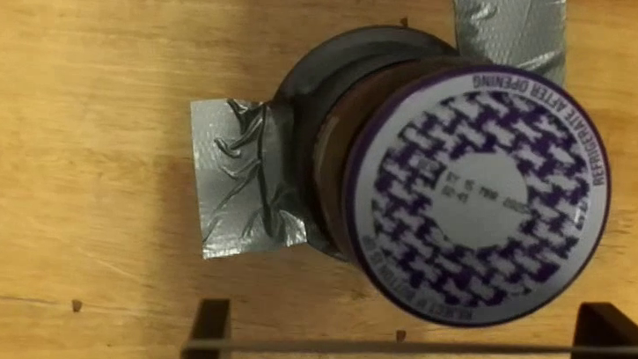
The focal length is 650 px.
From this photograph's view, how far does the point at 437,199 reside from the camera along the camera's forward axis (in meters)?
0.160

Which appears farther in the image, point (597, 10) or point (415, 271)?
point (597, 10)

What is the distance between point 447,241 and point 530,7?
16.8 centimetres

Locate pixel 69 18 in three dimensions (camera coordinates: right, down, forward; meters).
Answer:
(-0.106, -0.068, 0.274)

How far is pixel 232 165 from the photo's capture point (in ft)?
0.944

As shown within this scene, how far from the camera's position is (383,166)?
15.7 cm

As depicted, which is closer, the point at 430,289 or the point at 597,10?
the point at 430,289

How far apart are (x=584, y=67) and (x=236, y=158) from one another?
0.159 m

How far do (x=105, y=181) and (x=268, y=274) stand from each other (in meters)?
0.085

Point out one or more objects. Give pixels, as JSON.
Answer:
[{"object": "thin pale rubber band", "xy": [394, 348]}]

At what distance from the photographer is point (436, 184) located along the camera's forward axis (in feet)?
0.523

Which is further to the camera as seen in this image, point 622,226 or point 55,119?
point 622,226

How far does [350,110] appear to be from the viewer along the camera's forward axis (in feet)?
0.612

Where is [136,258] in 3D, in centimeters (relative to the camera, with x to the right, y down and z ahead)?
(-8.4, 3.6, 29.0)

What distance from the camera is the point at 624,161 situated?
0.306 metres

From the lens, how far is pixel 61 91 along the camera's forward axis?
27.7 centimetres

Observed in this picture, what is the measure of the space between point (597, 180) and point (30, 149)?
0.746 feet

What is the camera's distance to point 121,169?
28.4 centimetres
